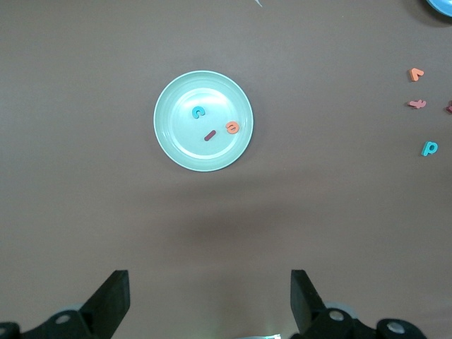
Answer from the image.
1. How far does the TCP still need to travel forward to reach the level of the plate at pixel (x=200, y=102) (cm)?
Around 40.7 centimeters to go.
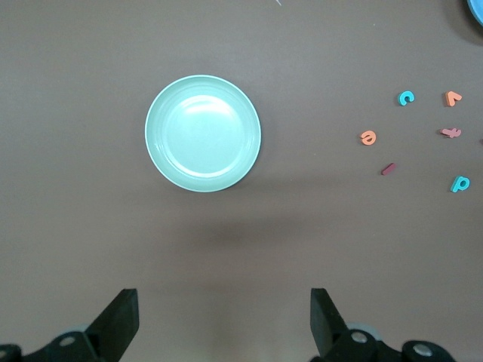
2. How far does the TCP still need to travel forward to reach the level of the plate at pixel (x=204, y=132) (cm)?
Around 36.3 centimeters to go.
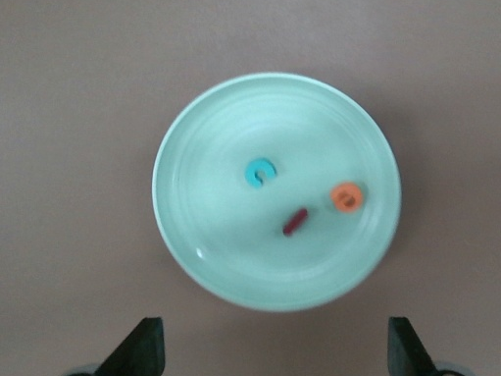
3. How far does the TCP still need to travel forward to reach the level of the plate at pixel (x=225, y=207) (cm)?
Around 16.3 centimeters to go.
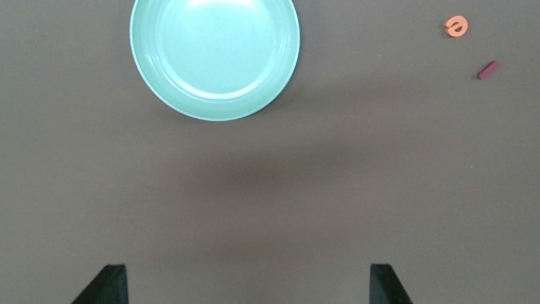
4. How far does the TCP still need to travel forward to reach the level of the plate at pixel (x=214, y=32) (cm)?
Around 34.4 centimeters to go.
